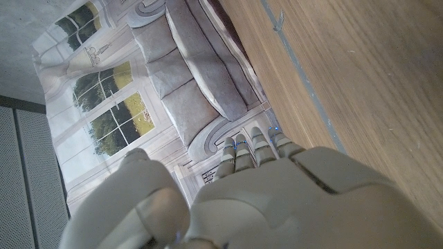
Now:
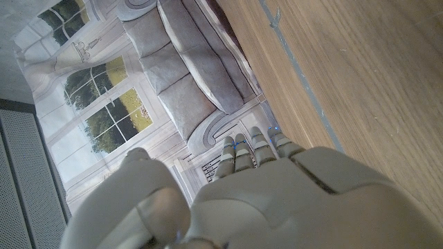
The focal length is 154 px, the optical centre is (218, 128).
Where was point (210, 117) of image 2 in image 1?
[212, 124]
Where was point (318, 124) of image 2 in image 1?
[325, 135]
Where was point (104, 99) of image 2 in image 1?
[109, 102]
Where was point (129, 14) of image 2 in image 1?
[138, 21]
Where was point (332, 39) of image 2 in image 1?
[339, 39]
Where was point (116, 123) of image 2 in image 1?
[119, 126]
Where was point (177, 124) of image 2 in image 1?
[179, 129]
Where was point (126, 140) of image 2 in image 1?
[128, 143]
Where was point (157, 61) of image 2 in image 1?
[162, 67]
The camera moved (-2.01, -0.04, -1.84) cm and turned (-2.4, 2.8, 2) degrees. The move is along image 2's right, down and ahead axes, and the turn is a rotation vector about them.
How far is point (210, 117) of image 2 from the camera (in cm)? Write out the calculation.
Same point in image 1: (212, 124)
Lens distortion: small
With the camera's turn undone = (212, 124) rotated by (2.4, -2.8, -2) degrees = (204, 118)
Shift in x = 204 - 210 = -6 px, too small to triangulate
Estimated depth ≈ 60.0 cm
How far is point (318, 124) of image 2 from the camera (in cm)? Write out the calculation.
Same point in image 1: (325, 135)
Lens distortion: small
With the camera's turn undone = (325, 135) rotated by (2.4, -2.8, -2) degrees = (314, 125)
Shift in x = 314 - 318 = -4 px, too small to triangulate
Estimated depth ≈ 31.1 cm
